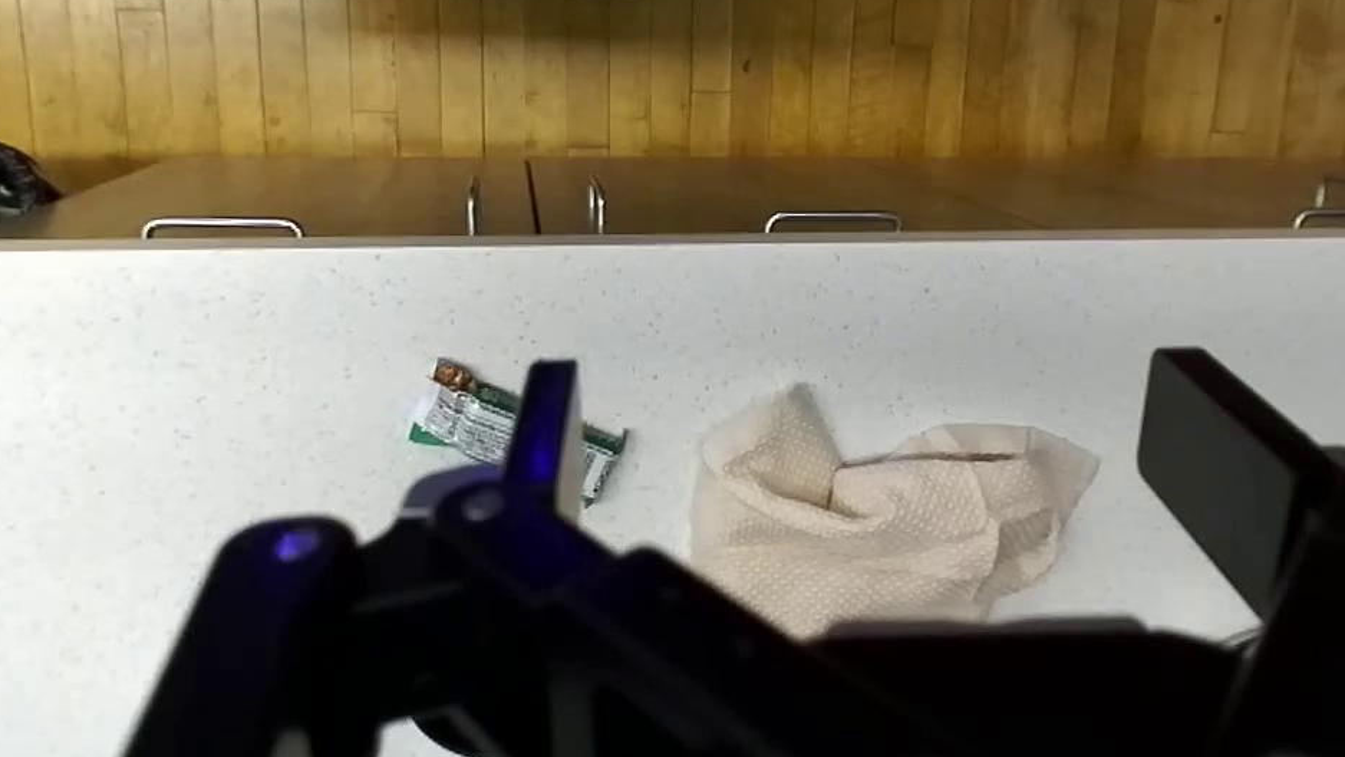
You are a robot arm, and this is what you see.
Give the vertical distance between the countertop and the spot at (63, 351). Roughly 0.0 cm.
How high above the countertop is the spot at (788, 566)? Roughly 3.7 cm.
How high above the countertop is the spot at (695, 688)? Roughly 55.3 cm.
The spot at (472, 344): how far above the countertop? Roughly 0.0 cm.
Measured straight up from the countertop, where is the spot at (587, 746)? Roughly 54.0 cm.
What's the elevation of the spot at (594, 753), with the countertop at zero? Roughly 54.0 cm.
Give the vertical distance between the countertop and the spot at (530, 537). Roughly 52.3 cm.
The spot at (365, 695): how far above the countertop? Roughly 52.3 cm.
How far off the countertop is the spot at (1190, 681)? Roughly 55.2 cm.
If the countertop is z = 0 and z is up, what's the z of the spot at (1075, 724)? Roughly 55.5 cm.
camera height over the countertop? Roughly 62.2 cm.
